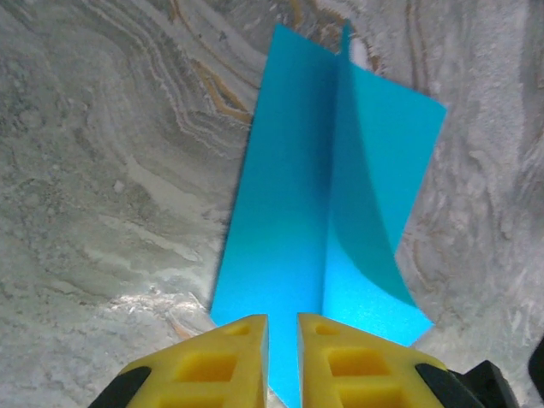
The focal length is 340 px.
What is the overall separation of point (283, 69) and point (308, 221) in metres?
0.056

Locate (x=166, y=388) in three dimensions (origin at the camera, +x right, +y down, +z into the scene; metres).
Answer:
(-0.018, 0.032, 0.058)

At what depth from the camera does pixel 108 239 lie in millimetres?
93

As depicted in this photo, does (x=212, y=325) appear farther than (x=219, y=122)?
Yes

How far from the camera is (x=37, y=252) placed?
0.275 feet

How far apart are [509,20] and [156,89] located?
0.188 metres

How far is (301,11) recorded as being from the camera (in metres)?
0.105

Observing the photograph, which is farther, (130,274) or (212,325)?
(212,325)

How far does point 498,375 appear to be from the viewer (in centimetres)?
18.1

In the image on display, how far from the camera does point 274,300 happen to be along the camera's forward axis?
0.439ft

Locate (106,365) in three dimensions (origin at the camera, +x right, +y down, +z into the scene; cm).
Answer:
(-5.1, 5.0, 10.3)

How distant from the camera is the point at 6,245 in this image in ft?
0.262

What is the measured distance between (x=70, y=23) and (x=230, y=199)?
2.41 inches

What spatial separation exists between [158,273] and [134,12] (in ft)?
0.235

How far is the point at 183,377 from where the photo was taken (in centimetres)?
6.4

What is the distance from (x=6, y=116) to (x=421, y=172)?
0.534ft

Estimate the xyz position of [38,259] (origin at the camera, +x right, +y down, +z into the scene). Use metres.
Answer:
(-0.059, 0.014, 0.084)

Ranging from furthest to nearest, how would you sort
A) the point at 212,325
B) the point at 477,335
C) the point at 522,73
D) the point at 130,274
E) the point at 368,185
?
the point at 477,335
the point at 522,73
the point at 368,185
the point at 212,325
the point at 130,274

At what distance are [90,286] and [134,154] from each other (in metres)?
0.039

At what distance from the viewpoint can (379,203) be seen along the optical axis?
0.506 ft

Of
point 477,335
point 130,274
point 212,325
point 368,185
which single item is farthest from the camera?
point 477,335

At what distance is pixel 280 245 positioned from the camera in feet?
0.417

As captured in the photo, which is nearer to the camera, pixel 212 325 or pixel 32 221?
pixel 32 221
